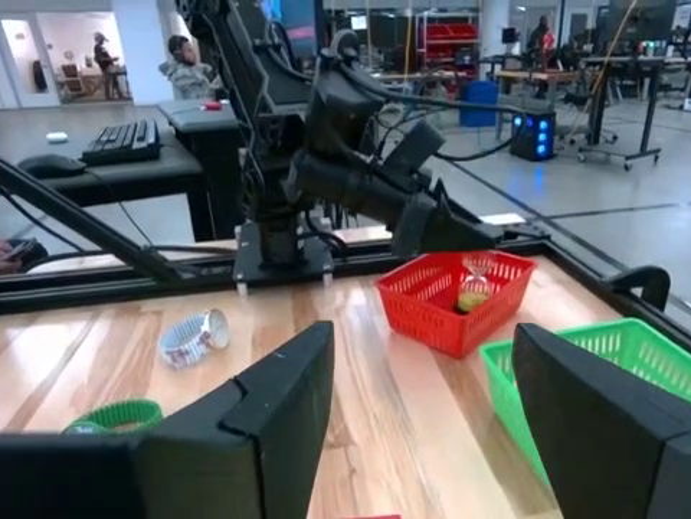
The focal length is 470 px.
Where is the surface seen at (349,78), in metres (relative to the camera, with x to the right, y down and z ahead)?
(0.004, -0.158, 0.410)

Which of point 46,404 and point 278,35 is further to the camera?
point 278,35

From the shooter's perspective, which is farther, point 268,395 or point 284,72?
point 284,72

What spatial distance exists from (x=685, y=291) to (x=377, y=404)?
247.8 cm

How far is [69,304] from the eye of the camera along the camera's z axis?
59.1 centimetres

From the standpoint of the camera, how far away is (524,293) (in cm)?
55.7

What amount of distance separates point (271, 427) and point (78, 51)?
535.9 cm

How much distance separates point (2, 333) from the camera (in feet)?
1.782

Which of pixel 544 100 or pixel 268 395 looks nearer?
pixel 268 395

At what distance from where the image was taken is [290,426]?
0.242ft

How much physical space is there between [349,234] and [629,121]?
565.4 centimetres

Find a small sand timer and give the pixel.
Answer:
[474,293]

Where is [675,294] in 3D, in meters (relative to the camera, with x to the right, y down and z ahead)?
(1.643, 0.175, 2.191)

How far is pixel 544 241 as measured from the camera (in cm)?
65.0

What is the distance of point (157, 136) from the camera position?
3.775 ft

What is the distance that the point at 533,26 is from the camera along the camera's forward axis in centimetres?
454.8

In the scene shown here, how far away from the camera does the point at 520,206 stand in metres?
3.371

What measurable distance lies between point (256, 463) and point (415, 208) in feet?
1.141
